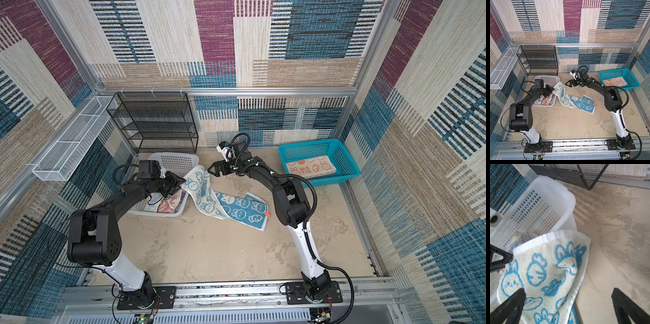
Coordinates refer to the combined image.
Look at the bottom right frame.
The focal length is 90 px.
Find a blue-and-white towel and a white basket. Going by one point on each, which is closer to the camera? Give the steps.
Blue-and-white towel: pixel (545, 269), depth ≈ 16.6 cm
White basket: pixel (552, 189), depth ≈ 24.4 cm
Depths: 16.6 < 24.4
Closer: blue-and-white towel
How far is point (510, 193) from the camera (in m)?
0.455
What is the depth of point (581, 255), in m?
0.215
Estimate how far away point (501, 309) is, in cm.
6.6
